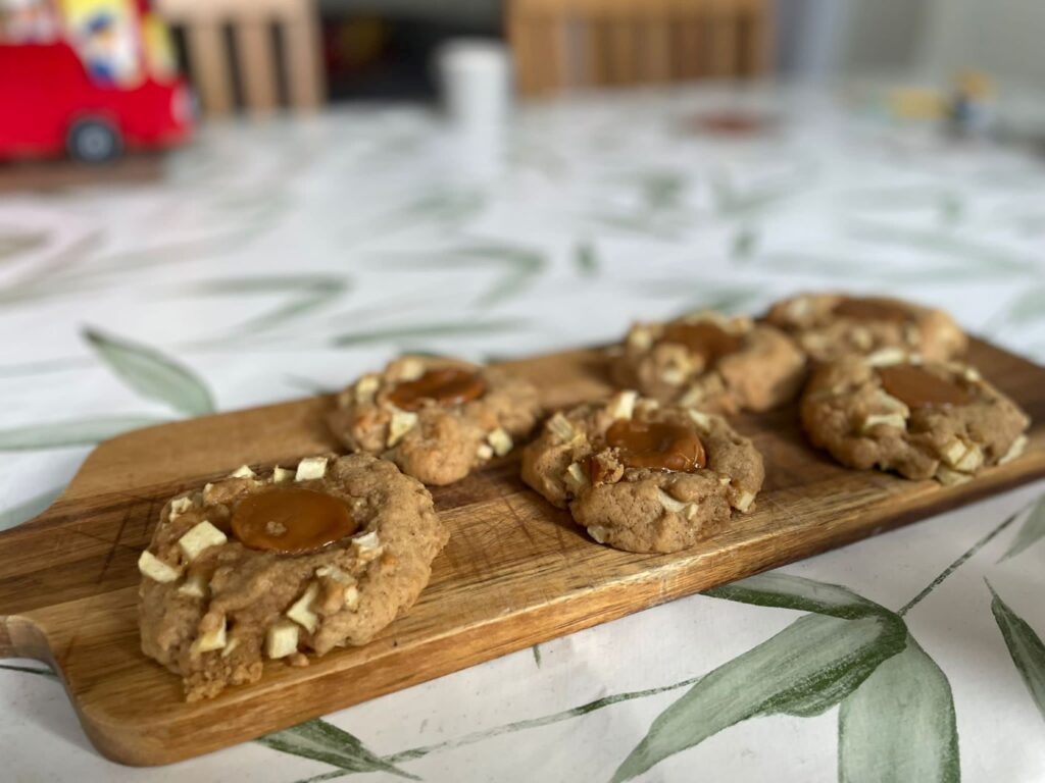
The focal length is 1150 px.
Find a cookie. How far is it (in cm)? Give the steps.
Location: (282, 567)
Edge pixels: (140, 625), (431, 507)
Apparent span = √((431 − 140)² + (625 − 507)²) = 314 px
Actual span ≈ 8.6 cm
Depth = focal length × actual span / apparent span = 1150 × 8.6 / 314 = 31.5 cm
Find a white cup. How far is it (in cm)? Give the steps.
Location: (477, 98)
Edge pixels: (469, 39), (484, 170)
Apparent span = √((484 − 469)² + (170 − 39)²) = 132 px
Actual span ≈ 9.5 cm
Depth = focal length × actual span / apparent span = 1150 × 9.5 / 132 = 82.8 cm
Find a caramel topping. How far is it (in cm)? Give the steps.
Location: (292, 520)
Edge pixels: (232, 521), (354, 520)
Apparent span = √((354 − 232)² + (521 − 520)²) = 122 px
Actual span ≈ 3.4 cm
Depth = focal length × actual span / apparent span = 1150 × 3.4 / 122 = 32.0 cm
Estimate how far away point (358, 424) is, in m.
0.37
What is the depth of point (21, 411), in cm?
42.2
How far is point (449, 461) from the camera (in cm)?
35.9
